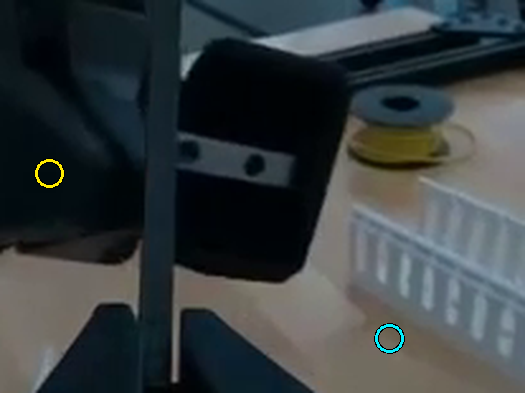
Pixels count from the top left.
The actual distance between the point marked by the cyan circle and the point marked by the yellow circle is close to 30.0 centimeters.
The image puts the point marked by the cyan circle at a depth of 42.6 centimeters.
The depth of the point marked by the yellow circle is 15.3 centimeters.
